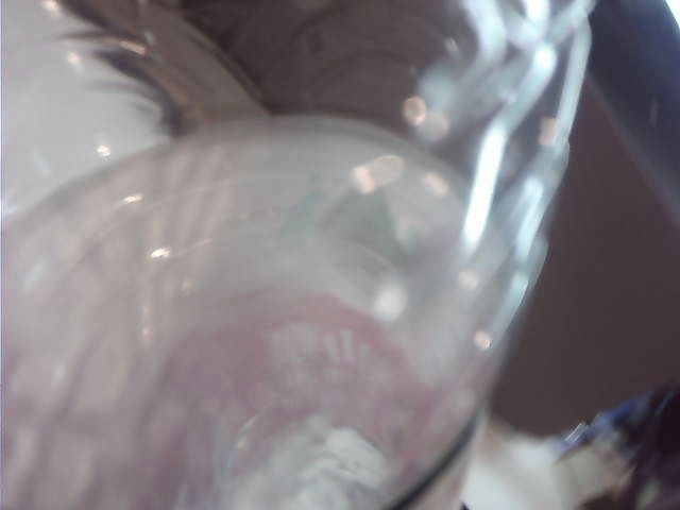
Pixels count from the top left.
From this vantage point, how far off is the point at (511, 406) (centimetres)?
65.3
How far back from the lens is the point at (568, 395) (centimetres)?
59.8
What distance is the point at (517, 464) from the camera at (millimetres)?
625
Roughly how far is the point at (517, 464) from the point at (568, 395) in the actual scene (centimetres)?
11.4
